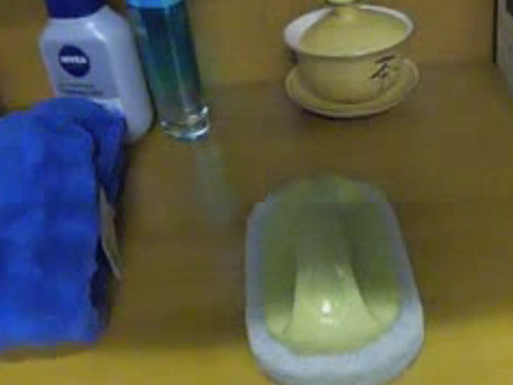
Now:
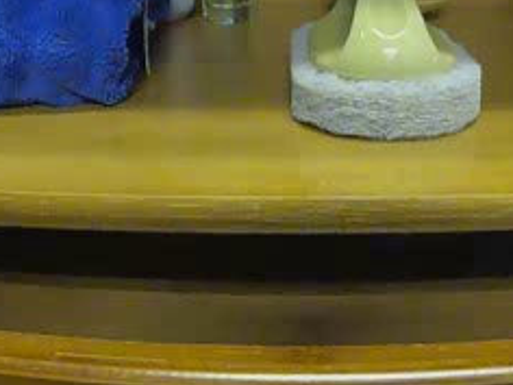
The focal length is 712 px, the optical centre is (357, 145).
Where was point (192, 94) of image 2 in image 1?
[163, 311]
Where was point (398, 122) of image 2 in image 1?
out of view
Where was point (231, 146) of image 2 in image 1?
out of view
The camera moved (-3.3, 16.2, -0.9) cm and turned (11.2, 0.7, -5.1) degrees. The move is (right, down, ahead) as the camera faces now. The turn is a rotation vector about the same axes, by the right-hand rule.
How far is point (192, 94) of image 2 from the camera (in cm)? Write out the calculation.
Match in image 1: (163, 311)
Lens distortion: too large to triangulate
Estimated depth ≈ 29.6 cm
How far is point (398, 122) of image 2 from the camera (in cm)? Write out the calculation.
Match in image 1: out of view, so can't triangulate
Estimated depth ≈ 24.5 cm
